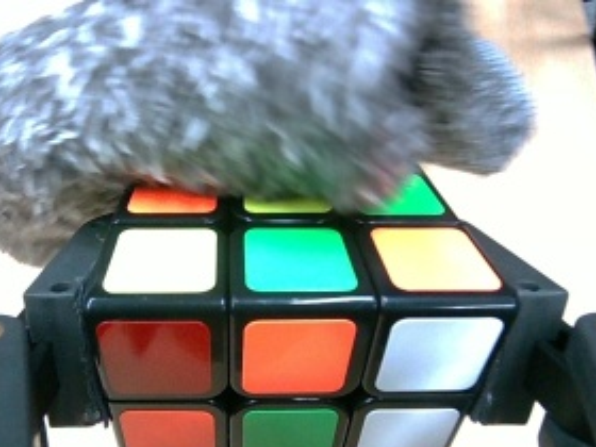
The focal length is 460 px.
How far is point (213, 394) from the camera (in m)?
0.077
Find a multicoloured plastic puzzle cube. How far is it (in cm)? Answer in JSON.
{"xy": [284, 356], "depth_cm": 7.3}
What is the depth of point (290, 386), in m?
0.076
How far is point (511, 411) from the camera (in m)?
0.078
